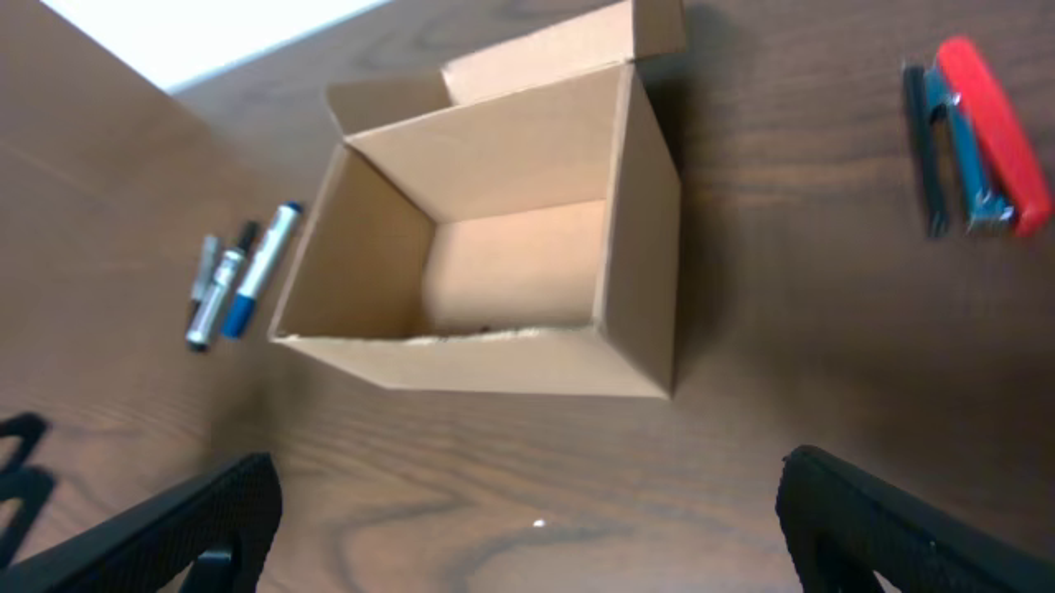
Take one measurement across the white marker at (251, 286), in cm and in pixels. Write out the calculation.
True size: about 13.3 cm
Edge pixels: (229, 336), (291, 203)
Size in pixels = sqrt((291 - 229)^2 + (336 - 203)^2) = 147 px
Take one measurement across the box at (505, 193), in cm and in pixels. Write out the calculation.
True size: about 20.8 cm
Edge pixels: (321, 187), (677, 199)
Size in pixels = sqrt((677 - 321)^2 + (199 - 187)^2) = 356 px
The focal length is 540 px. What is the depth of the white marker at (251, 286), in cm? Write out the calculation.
Depth = focal length * true size / size in pixels = 540 * 13.3 / 147 = 48.9 cm
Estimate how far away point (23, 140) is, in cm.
74.6
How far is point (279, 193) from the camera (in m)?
0.55
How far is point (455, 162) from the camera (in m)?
0.33
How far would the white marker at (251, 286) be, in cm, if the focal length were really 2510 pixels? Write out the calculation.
Depth = focal length * true size / size in pixels = 2510 * 13.3 / 147 = 227.1 cm
